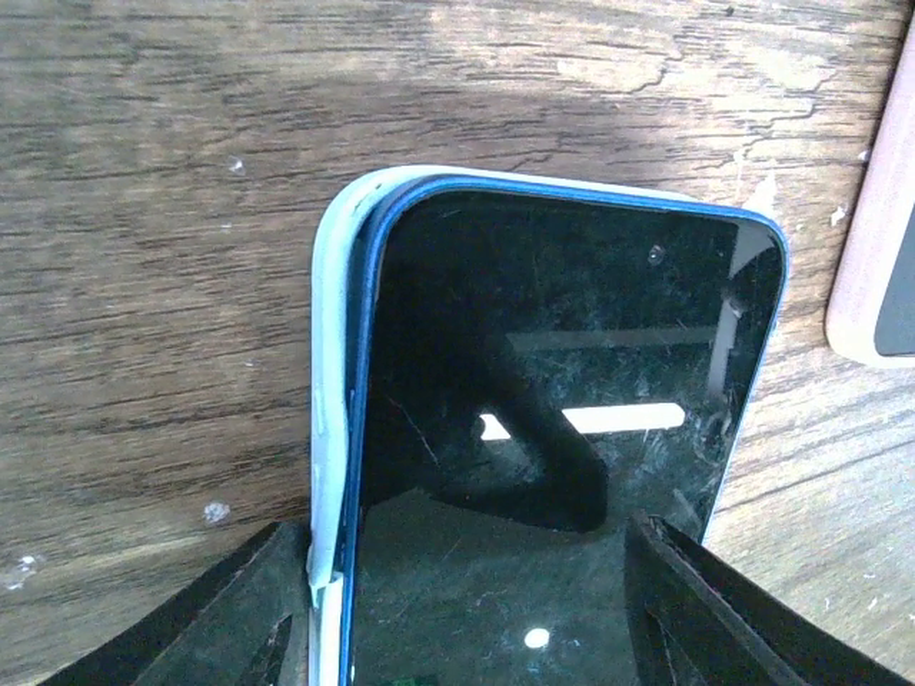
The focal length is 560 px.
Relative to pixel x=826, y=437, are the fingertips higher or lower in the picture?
The fingertips are lower in the picture.
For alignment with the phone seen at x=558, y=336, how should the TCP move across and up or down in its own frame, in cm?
Shift 1.4 cm right and 3.7 cm up.
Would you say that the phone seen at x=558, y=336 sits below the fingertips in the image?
No.
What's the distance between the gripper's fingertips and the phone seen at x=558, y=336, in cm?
4.0 cm, roughly.
